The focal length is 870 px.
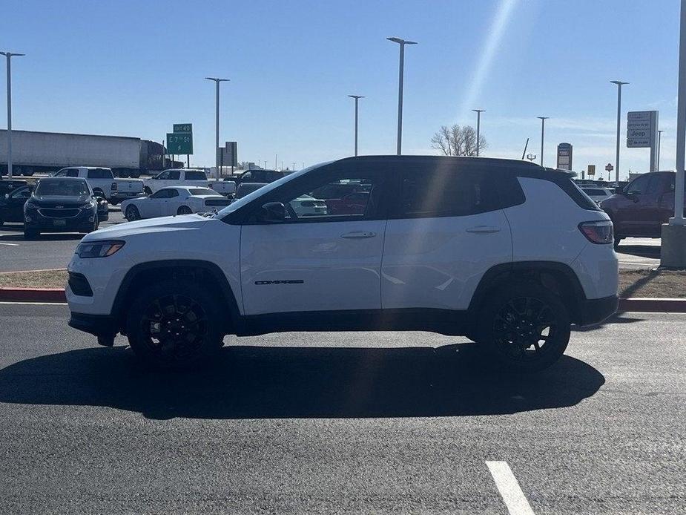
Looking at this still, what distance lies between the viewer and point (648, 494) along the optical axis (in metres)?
4.58

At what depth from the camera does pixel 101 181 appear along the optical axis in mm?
43000

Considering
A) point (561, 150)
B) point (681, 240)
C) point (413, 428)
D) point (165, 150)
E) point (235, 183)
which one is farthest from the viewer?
point (165, 150)

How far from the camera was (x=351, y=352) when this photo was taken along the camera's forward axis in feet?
27.5

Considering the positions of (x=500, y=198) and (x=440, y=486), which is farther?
(x=500, y=198)

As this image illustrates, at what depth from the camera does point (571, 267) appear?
7.45 metres

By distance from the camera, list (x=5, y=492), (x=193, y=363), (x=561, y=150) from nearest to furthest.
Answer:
1. (x=5, y=492)
2. (x=193, y=363)
3. (x=561, y=150)

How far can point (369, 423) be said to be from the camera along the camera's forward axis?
5926mm

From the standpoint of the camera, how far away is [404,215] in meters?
7.37

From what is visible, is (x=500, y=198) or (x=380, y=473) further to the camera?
(x=500, y=198)

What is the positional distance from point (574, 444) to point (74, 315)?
4.28 m

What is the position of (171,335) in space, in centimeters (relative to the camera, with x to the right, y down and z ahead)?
(-143, 65, 727)

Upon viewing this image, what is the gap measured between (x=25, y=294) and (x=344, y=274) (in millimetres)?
6064

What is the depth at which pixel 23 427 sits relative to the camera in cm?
578

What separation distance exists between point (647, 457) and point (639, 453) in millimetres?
75

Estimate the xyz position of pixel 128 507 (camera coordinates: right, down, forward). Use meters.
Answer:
(-1.08, 1.26, 4.39)

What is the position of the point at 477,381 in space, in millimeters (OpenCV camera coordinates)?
(1105, 1016, 7188)

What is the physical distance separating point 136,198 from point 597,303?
27186mm

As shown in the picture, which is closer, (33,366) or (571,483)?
(571,483)

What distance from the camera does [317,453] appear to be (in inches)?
207

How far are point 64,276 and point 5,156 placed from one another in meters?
48.1

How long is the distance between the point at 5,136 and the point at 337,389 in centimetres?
5498

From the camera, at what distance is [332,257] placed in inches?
285
